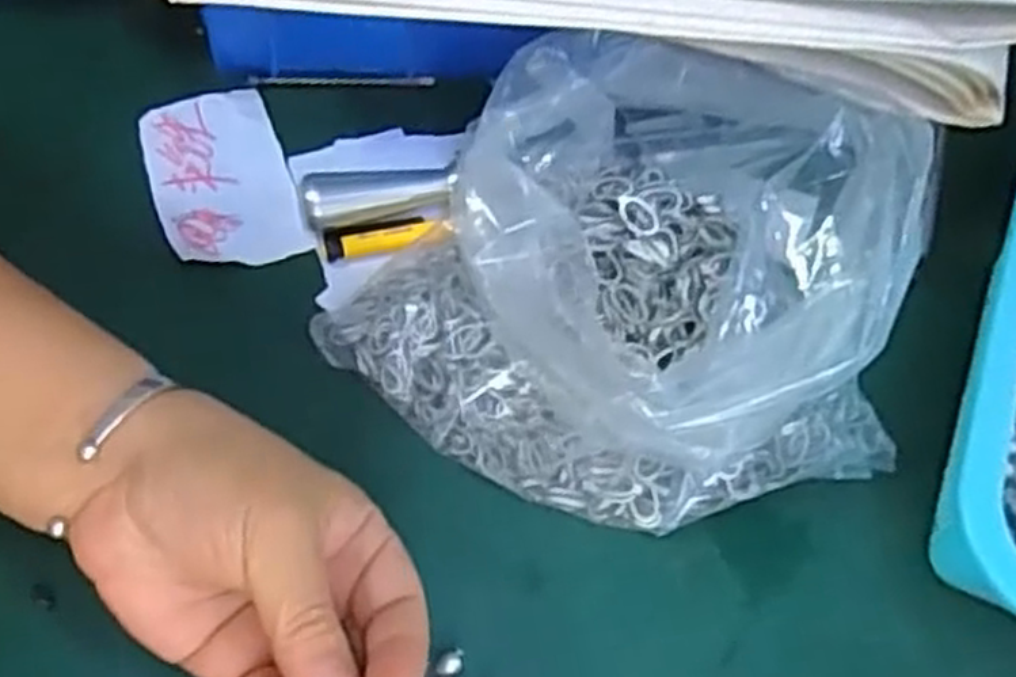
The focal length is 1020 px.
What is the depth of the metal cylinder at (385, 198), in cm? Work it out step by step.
Opposite edges: (301, 206), (452, 184)
Physical span ≈ 5.8 cm
Apparent span = √((452 - 301)² + (206 - 184)²) = 153 px
Depth = focal length × physical span / apparent span = 1020 × 5.8 / 153 = 38.7 cm
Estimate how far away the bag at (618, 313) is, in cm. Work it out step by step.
Opposite edges: (301, 196), (938, 196)
Physical span ≈ 21.3 cm
Apparent span = 938 - 301 = 637 px
Depth = focal length × physical span / apparent span = 1020 × 21.3 / 637 = 34.1 cm
